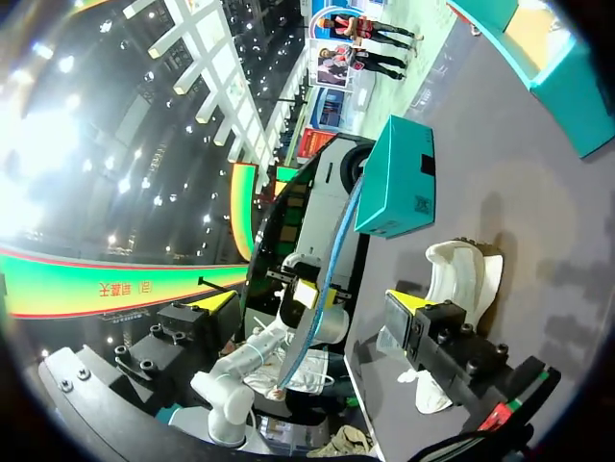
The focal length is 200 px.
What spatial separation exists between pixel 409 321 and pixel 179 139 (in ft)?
22.24

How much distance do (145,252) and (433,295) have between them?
651.4 cm

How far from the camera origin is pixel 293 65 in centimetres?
665.9

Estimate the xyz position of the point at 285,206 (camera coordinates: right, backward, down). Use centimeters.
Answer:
(-37.8, -292.6, -22.0)

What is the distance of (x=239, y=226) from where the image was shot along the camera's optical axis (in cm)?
663.6

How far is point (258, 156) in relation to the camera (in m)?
7.33

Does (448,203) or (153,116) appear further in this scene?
(153,116)

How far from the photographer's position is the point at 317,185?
2883 mm

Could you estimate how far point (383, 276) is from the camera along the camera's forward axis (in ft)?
2.37

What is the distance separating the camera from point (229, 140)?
265.35 inches

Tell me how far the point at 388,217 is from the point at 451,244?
270mm

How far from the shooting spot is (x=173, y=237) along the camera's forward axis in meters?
5.36

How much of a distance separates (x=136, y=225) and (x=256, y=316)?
445.0 centimetres

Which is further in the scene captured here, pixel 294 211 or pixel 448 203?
pixel 294 211

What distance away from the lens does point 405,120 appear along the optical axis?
1.633 feet

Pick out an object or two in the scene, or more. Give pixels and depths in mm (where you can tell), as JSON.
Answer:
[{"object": "shoe", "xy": [462, 273], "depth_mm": 204}, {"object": "insole", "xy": [327, 273]}]

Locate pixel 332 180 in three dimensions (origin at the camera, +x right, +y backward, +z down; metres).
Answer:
(0.287, -2.901, -0.595)
